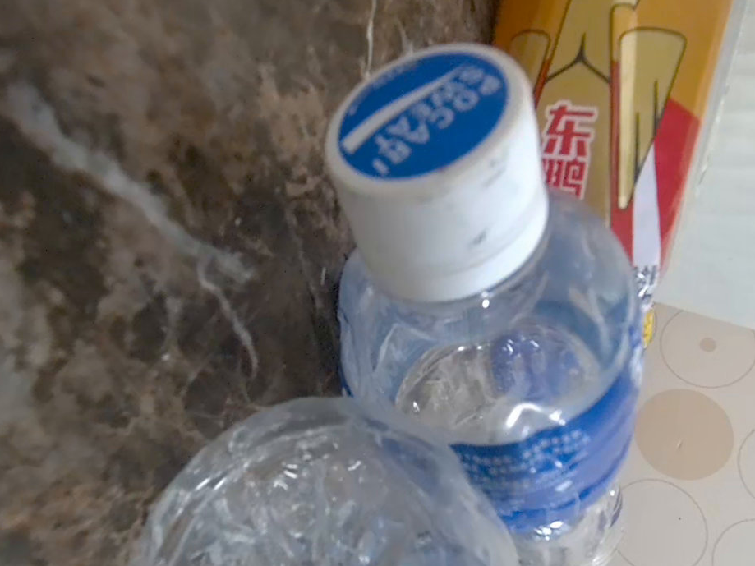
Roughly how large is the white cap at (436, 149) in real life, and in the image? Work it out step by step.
Actual span ≈ 3.5 cm
Opposite edges: (404, 58), (487, 288)
Span in pixels = √((487 - 404)² + (288 - 58)²) = 245 px
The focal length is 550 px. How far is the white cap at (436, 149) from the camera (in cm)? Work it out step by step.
Depth = focal length · actual span / span in pixels = 550 · 3.5 / 245 = 7.9 cm
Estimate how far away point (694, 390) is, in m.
0.69
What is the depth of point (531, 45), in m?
0.14
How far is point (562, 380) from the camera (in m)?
0.09
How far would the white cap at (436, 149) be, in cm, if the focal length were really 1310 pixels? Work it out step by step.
Depth = focal length · actual span / span in pixels = 1310 · 3.5 / 245 = 18.7 cm
